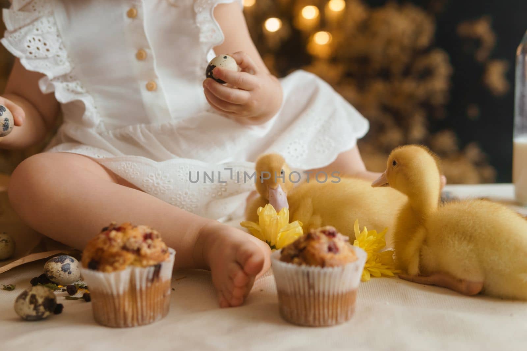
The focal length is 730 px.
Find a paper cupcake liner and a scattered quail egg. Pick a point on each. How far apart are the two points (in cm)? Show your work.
Paper cupcake liner: at (131, 293), depth ~ 51.0 cm
Scattered quail egg: at (36, 303), depth ~ 52.9 cm
Offset in the image plane ~ 7.3 cm
Depth offset = 52.9 - 51.0 = 1.9 cm
Straight-line distance = sqrt(offset in the image plane**2 + depth offset**2) = sqrt(7.3**2 + 1.9**2) = 7.5 cm
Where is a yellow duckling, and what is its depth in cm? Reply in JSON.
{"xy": [323, 200], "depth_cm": 66.6}
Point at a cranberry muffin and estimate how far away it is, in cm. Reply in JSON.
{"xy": [128, 275], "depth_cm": 50.4}
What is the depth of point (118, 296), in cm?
50.8
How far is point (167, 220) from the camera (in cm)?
61.2
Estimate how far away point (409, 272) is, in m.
0.60
